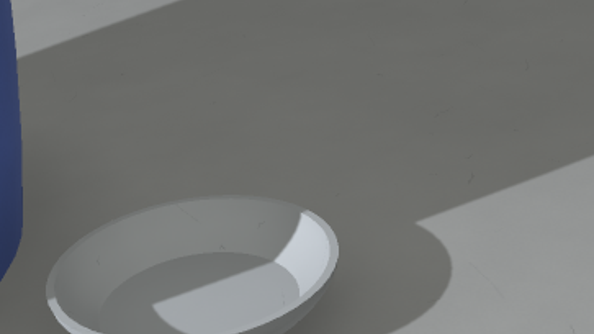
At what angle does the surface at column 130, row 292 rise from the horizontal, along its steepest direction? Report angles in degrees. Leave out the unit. 0
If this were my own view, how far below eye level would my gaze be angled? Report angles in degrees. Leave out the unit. 24
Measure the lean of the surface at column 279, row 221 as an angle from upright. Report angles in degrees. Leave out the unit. 30
